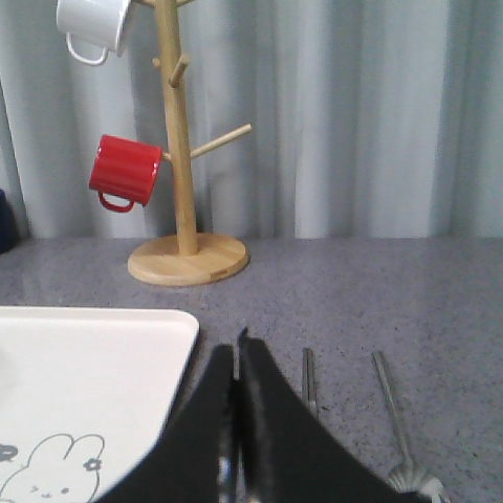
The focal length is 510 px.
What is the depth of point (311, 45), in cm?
61.4
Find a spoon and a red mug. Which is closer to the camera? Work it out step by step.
Spoon: pixel (409, 477), depth ≈ 30.6 cm
Red mug: pixel (125, 170), depth ≈ 55.1 cm
Compare the depths: 30.6 < 55.1
Answer: spoon
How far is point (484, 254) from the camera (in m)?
0.626
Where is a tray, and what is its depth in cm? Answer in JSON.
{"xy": [64, 403], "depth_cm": 39.6}
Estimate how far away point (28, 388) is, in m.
0.416
